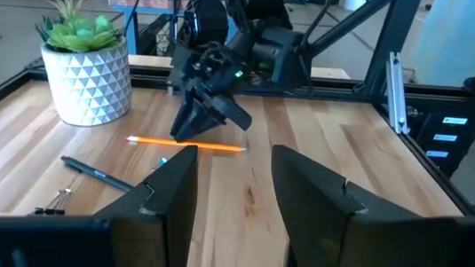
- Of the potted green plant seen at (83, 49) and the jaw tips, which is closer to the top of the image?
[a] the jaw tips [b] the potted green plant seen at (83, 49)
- b
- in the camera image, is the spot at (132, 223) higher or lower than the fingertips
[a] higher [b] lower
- b
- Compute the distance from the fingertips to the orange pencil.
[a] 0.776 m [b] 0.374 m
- b
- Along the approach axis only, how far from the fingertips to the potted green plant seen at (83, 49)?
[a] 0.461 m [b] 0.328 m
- b
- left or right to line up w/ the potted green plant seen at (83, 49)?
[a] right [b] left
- b
